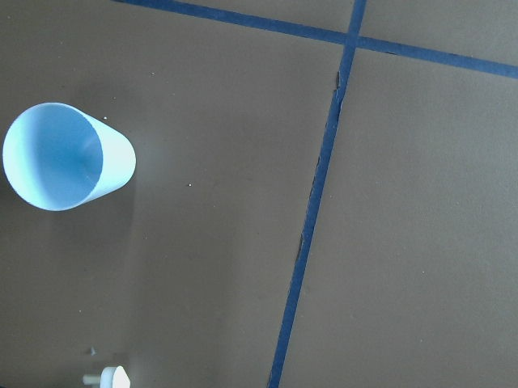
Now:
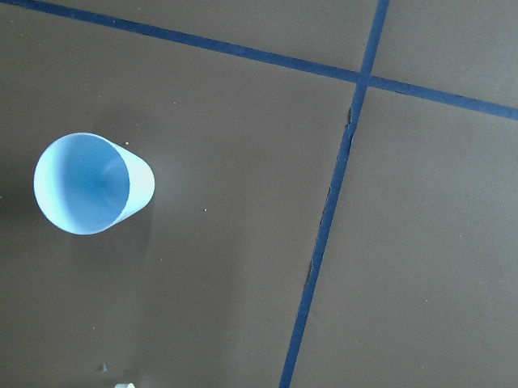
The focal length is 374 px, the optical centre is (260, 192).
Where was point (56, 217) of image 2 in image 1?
[27, 193]
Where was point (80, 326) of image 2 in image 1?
[66, 310]
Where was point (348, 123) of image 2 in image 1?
[336, 87]
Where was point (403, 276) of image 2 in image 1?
[398, 246]
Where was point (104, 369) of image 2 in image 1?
[93, 353]
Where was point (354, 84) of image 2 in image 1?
[342, 46]
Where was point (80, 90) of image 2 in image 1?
[54, 64]
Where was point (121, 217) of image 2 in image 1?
[97, 191]
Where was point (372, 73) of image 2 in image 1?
[361, 34]
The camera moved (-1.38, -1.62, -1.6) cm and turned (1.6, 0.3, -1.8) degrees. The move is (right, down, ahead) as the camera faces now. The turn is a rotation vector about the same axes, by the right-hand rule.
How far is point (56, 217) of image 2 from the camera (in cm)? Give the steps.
Same point in image 1: (27, 193)
Lens distortion: small
With the camera's turn undone = (27, 193) rotated by (-1.6, -0.3, 1.8) degrees = (24, 196)
Disparity in x = 24 − 56 = -32 px
Pixels from centre = 24 − 260 = -236 px
Depth = (focal length × move right − pixels from centre × move ahead) ÷ disparity = (374 × (-1.38) − (-236) × (-1.6)) ÷ (-32) = (-516.12 − 377.6) ÷ (-32) = -893.72 ÷ (-32) = 27.9 cm
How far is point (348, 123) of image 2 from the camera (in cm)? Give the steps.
Same point in image 1: (336, 87)
Lens distortion: small
With the camera's turn undone = (336, 87) rotated by (-1.6, -0.3, 1.8) degrees = (336, 101)
Disparity in y = 101 − 123 = -22 px
Pixels from centre = 101 − 192 = -91 px
Depth = (focal length × move down − pixels from centre × move ahead) ÷ disparity = (374 × (-1.62) − (-91) × (-1.6)) ÷ (-22) = (-605.88 − 145.6) ÷ (-22) = -751.48 ÷ (-22) = 34.2 cm
